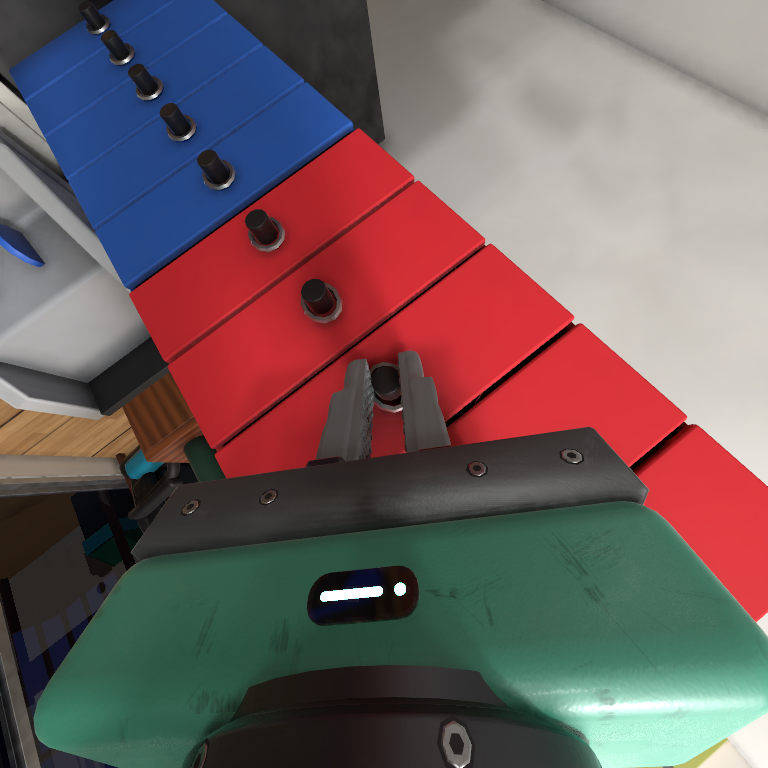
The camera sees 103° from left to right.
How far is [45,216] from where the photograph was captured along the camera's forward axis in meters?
0.396

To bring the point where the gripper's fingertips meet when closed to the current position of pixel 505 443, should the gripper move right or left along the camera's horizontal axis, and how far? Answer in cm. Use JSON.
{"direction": "right", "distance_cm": 2.9}

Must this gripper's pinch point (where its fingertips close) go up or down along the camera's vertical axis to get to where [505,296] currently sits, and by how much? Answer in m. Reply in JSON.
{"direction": "up", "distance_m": 0.044}

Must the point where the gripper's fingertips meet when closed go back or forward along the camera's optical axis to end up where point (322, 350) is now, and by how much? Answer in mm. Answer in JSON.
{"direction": "forward", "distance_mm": 21}

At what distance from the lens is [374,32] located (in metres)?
0.775

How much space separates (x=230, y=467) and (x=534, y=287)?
0.203 metres

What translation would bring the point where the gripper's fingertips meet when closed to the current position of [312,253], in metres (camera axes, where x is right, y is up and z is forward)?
(-0.049, 0.082, 0.043)

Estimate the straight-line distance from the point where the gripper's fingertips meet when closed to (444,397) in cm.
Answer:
3.5

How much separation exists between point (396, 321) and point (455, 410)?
0.063m

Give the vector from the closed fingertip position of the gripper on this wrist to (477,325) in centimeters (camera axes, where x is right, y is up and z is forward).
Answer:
(5.3, 2.7, 1.1)

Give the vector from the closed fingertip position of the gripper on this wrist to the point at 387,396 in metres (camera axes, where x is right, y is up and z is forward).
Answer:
(0.001, -0.013, -0.004)

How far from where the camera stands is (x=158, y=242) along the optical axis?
0.751ft

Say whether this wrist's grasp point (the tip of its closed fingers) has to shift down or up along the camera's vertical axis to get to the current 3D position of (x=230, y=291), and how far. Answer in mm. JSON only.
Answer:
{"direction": "up", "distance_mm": 56}

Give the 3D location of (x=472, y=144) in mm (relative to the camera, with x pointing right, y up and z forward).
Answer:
(185, 500, 638)

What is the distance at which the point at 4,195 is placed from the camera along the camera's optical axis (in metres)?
0.366

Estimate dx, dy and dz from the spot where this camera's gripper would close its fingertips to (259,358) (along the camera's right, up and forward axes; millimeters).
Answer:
(-79, 9, 26)

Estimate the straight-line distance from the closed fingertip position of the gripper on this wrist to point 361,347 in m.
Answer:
0.027

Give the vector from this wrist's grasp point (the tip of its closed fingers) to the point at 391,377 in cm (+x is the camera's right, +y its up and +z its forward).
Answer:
(0.3, -0.3, -0.7)

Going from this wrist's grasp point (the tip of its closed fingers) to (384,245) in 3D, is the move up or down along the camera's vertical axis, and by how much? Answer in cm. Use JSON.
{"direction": "up", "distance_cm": 8.4}

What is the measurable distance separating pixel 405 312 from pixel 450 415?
0.220 ft
